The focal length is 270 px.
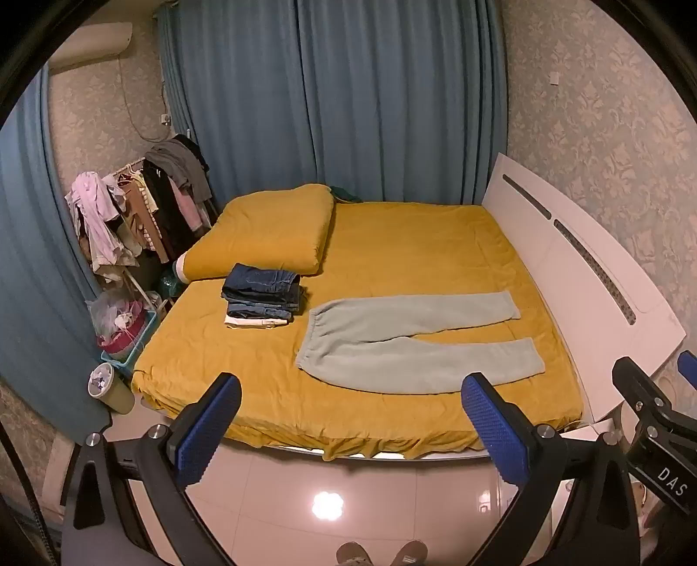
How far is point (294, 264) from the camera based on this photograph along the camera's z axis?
138.4 centimetres

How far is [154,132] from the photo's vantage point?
2.200 m

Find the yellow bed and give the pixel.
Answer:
(414, 243)

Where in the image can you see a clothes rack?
(144, 209)

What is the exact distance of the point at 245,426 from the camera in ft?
2.539

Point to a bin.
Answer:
[109, 387]

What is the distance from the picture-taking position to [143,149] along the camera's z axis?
6.950 feet

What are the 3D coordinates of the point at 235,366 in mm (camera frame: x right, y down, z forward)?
(-412, 262, 902)

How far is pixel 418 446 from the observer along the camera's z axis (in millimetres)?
717

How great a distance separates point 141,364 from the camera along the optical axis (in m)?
0.903

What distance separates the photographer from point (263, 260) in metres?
1.377

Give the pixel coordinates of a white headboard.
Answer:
[579,270]

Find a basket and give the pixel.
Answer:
[122, 327]

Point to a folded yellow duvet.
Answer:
(270, 235)

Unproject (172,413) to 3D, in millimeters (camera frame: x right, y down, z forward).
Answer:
(-747, 506, 881)

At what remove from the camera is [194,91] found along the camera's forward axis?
6.554 ft
